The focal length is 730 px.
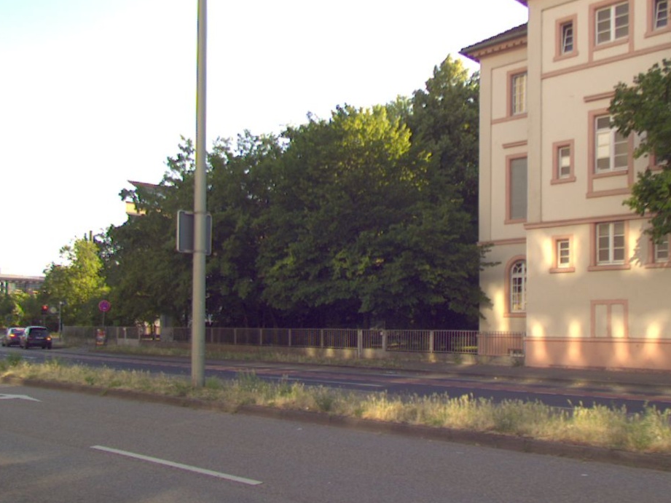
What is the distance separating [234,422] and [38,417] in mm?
3339

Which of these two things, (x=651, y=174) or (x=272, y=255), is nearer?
(x=651, y=174)

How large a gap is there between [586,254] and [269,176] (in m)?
16.4

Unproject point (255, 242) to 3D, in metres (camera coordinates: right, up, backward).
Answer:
(-4.26, 0.42, -38.85)

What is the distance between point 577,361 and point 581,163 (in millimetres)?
6271

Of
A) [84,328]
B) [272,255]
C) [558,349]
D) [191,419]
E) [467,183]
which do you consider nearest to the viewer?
[191,419]

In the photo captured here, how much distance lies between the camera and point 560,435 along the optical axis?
7923 mm

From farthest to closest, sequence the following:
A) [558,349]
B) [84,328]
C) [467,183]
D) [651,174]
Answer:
[84,328] > [467,183] > [558,349] > [651,174]

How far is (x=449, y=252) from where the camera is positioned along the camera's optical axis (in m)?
29.8

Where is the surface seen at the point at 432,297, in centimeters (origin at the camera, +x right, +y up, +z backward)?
(399, -184, -2979)

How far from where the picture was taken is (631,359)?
2211cm

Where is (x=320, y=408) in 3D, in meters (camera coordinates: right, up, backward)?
(-0.22, -2.21, -10.40)

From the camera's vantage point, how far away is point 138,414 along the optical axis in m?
11.8

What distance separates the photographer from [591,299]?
76.1ft

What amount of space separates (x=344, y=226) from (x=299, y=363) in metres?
6.13

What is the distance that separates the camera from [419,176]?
102 feet

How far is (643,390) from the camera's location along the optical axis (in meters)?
18.8

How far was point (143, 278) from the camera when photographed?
41.1 meters

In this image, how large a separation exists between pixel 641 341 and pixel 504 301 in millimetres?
8035

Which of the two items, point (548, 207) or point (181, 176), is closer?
point (548, 207)

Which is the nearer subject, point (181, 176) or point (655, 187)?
point (655, 187)

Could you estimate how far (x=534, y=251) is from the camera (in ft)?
81.1

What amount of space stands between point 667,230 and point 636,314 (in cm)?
456
